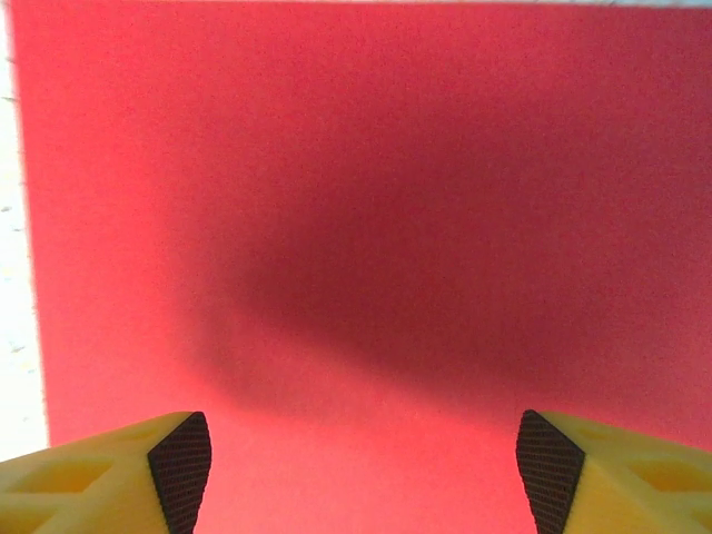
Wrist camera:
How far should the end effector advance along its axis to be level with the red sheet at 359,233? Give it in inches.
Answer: 1.2in
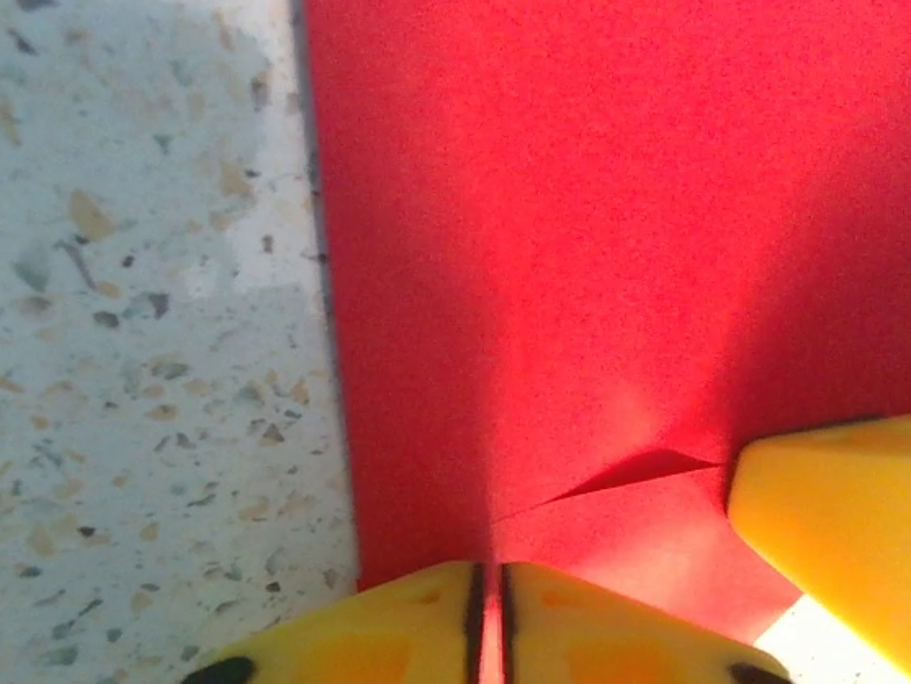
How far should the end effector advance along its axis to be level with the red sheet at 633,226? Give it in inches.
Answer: 0.8in
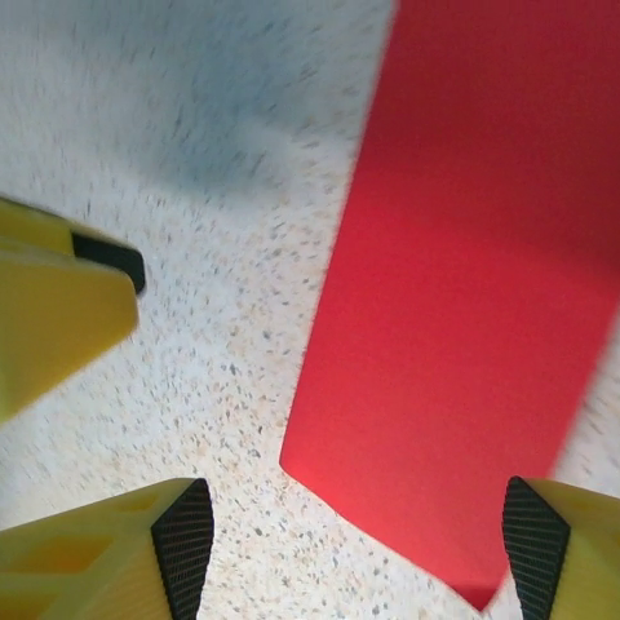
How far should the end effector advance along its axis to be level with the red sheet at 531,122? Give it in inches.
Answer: 3.6in
